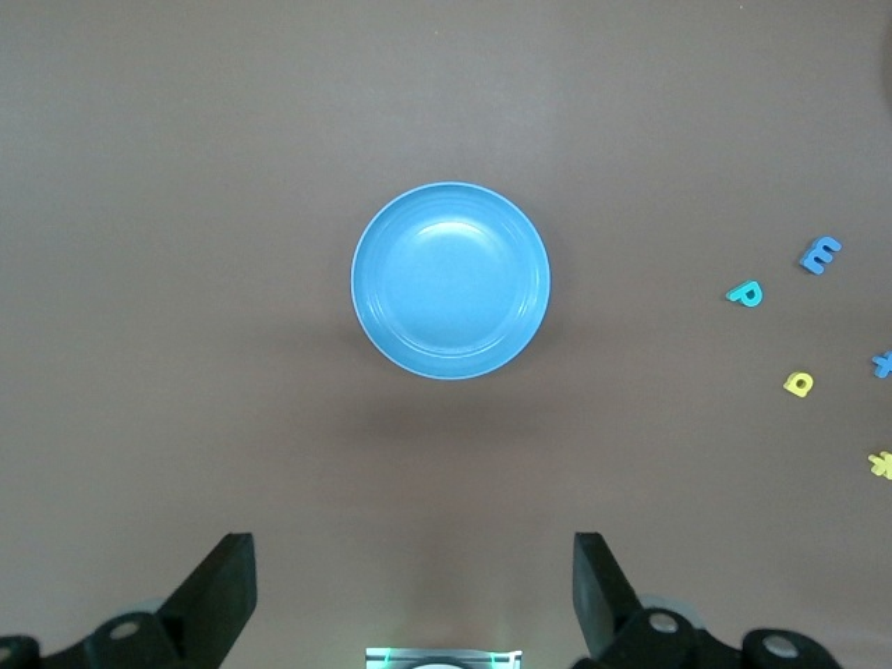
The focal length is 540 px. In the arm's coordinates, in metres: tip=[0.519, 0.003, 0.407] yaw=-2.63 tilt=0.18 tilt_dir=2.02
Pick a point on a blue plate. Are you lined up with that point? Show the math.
Blue plate: at (449, 279)
Where the gripper would land: (444, 294)
Gap right in the image ≈ 0.006 m
Gap up in the image ≈ 0.016 m
Image right, in the arm's axes = (cos(yaw), sin(yaw)) = (cos(-2.63), sin(-2.63)) = (-0.872, -0.490)
Image up, in the arm's axes = (-sin(yaw), cos(yaw)) = (0.490, -0.872)
Move = gap right × image right + gap up × image up = 0.006 × (-0.872, -0.490) + 0.016 × (0.490, -0.872) = (0.003, -0.017) m
New position = tip + move = (0.519, 0.003) + (0.003, -0.017) = (0.522, -0.014) m
Distance to move = √(0.003² + (-0.017)²) = 0.017 m
Lined up (within 0.02 m)? 0.017 < 0.02, so yes
